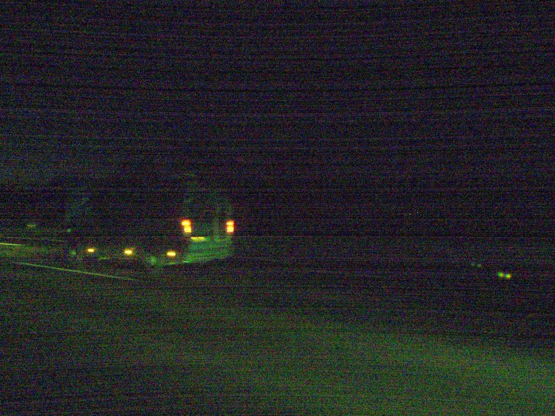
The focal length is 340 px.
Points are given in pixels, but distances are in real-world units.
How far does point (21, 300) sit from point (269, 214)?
15.0 metres

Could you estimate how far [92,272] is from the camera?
9.33m

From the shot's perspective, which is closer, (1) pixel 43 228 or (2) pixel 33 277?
(2) pixel 33 277

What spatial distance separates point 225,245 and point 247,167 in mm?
14193

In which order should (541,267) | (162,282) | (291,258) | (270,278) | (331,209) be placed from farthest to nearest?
1. (331,209)
2. (291,258)
3. (541,267)
4. (270,278)
5. (162,282)

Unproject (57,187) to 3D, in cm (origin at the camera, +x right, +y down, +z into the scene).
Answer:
(-2436, -219, 3711)

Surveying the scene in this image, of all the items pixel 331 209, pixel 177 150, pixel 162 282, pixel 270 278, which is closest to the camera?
pixel 162 282

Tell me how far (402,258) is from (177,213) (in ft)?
27.3

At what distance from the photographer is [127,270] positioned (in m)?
9.82

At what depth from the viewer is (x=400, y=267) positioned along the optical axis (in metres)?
11.0

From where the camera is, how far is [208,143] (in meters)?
29.0

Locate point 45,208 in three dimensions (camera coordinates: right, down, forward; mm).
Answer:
(-24647, 4, 35549)

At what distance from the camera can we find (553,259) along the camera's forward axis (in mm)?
11078

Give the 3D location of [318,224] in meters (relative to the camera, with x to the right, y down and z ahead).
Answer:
(2.29, 0.89, 19.05)

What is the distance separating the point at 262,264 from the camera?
11.8 m

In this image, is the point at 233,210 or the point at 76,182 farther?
the point at 76,182

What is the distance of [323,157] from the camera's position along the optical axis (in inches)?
922

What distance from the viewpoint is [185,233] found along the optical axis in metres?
8.70

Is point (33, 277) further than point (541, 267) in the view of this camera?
No

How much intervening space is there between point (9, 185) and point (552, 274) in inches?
2798

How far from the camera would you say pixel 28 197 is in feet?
200

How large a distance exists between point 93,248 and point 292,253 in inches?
311

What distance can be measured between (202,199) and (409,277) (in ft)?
18.9
